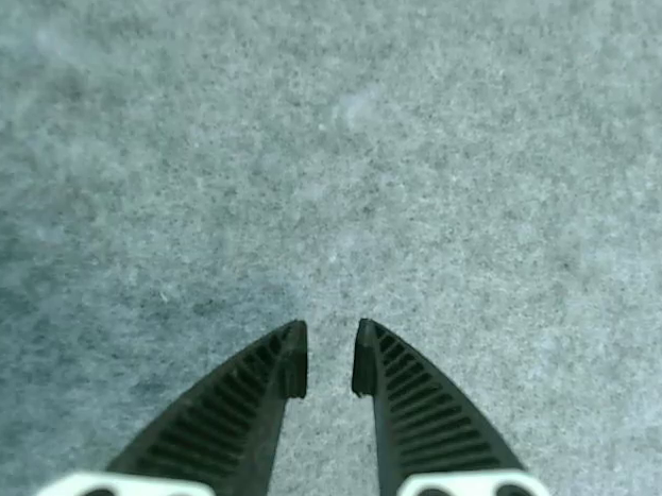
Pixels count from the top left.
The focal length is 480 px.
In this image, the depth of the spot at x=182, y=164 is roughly 151 millimetres.
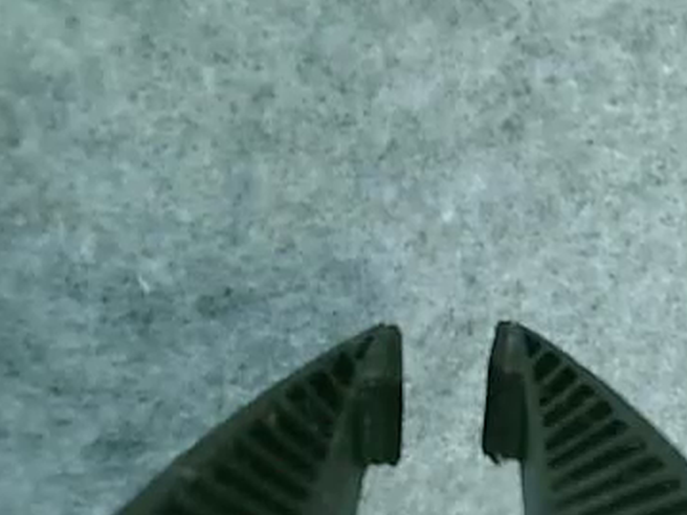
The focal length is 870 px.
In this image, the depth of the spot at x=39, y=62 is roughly 150 millimetres.
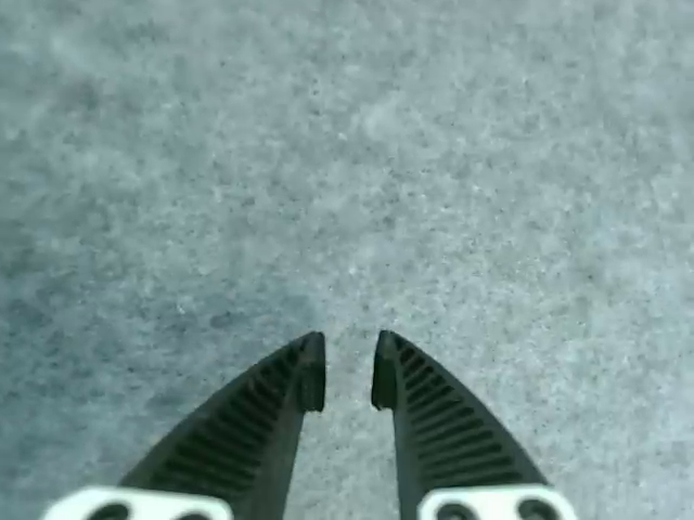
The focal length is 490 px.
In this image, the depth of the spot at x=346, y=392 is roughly 157 millimetres.
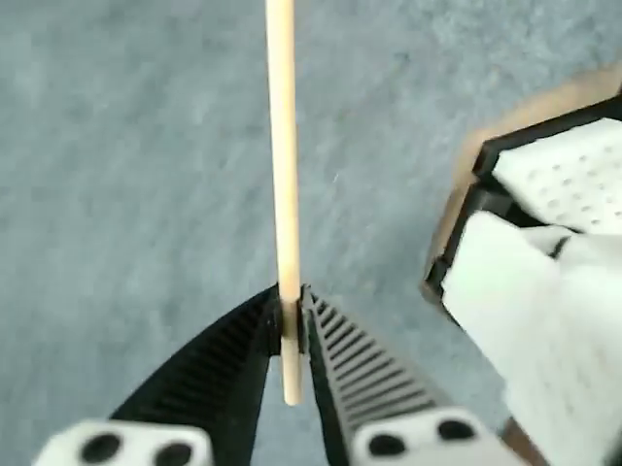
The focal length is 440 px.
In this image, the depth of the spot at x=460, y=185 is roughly 184 millimetres.
